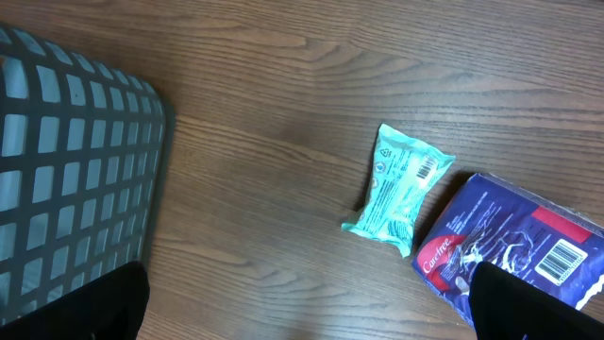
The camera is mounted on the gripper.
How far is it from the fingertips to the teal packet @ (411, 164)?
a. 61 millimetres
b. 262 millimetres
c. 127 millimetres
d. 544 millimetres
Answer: b. 262 millimetres
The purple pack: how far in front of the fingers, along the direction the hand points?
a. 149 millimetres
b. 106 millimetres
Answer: a. 149 millimetres
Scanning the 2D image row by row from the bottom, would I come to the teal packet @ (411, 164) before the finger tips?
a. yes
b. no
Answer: b. no
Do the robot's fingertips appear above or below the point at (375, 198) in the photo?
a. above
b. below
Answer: b. below
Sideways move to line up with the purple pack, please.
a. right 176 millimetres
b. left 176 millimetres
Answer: a. right 176 millimetres
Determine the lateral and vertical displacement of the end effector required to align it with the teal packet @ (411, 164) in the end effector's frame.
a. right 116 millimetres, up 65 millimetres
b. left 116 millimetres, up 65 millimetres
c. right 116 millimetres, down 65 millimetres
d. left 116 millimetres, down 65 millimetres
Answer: c. right 116 millimetres, down 65 millimetres
